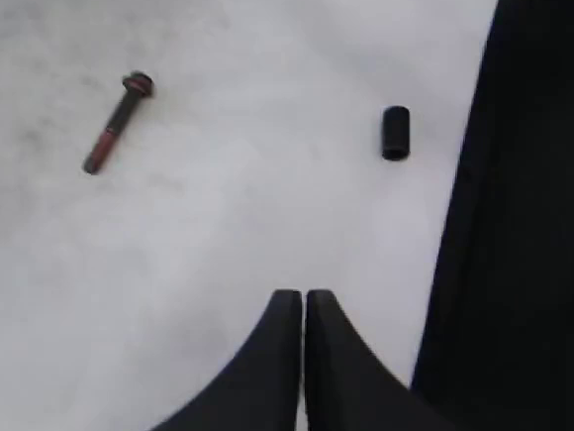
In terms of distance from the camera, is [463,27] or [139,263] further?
[463,27]

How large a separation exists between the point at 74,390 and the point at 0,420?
35 mm

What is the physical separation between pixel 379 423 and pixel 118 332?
0.731ft

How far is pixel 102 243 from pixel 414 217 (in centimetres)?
18.4

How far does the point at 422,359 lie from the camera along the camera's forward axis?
0.263 metres

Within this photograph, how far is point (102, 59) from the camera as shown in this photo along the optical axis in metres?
0.333

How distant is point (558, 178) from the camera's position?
31.1cm

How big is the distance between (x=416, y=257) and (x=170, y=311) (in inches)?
5.63

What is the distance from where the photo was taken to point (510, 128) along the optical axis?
32.8cm

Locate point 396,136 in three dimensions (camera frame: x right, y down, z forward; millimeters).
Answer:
(70, -50, 307)

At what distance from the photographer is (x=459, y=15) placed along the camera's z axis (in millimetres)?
376

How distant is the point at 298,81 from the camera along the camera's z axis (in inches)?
13.32

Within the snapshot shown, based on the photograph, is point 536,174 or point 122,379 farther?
point 536,174

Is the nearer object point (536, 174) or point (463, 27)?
point (536, 174)

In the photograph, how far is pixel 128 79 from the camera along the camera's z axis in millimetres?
315

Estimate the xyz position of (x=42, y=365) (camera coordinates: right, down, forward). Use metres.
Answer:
(-0.122, 0.075, 0.253)

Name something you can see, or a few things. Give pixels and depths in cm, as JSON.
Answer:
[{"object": "loose bolt", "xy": [117, 125], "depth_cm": 30.5}, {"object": "black sleeve", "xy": [395, 132], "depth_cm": 30.9}]

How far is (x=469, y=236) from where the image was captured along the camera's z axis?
0.294 metres
